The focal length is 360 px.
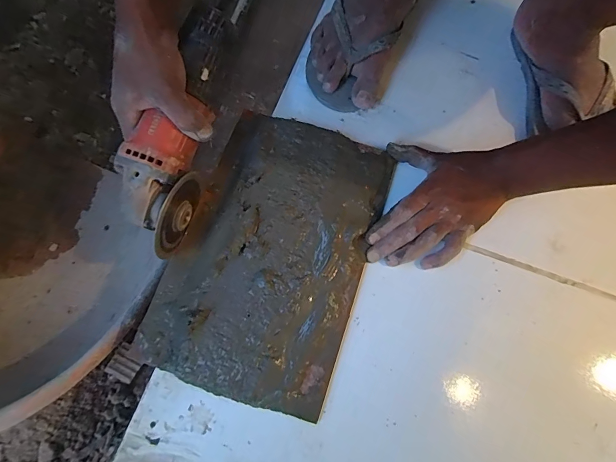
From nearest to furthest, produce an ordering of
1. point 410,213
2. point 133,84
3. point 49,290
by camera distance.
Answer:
point 133,84 < point 410,213 < point 49,290

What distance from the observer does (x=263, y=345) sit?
1.226 ft

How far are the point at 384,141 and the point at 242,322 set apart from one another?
0.924ft

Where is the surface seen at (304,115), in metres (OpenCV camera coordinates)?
(-0.004, -0.152, 0.473)

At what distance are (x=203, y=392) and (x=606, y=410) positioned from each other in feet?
1.410

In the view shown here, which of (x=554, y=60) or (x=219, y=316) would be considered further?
(x=554, y=60)

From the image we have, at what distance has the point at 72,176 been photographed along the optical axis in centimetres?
63.9

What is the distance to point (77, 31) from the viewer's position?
2.339ft

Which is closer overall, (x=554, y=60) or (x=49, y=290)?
(x=554, y=60)

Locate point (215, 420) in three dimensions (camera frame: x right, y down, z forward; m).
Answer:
(-0.095, 0.196, 0.378)

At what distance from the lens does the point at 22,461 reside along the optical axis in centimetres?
50.5

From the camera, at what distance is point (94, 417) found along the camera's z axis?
519 millimetres

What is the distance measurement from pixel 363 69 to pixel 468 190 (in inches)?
8.04

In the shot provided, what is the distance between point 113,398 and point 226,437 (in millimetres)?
251

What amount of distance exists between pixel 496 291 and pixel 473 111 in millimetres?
235

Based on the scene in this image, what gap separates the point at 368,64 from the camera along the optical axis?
0.451 m

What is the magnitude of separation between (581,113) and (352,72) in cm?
28.2

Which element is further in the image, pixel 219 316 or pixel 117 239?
pixel 117 239

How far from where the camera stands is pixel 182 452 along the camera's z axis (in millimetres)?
372

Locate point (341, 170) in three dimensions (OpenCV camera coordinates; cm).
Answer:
(4.1, -7.3, 43.0)

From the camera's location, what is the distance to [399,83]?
19.15 inches

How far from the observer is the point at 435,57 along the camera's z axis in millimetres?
495

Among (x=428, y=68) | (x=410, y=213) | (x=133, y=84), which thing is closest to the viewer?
(x=133, y=84)
